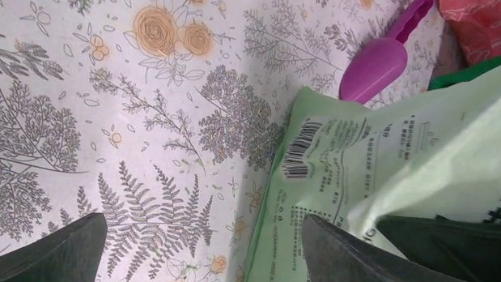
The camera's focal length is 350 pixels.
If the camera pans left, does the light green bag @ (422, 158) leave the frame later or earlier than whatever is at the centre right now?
Earlier
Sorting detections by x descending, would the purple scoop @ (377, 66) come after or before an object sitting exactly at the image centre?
Before
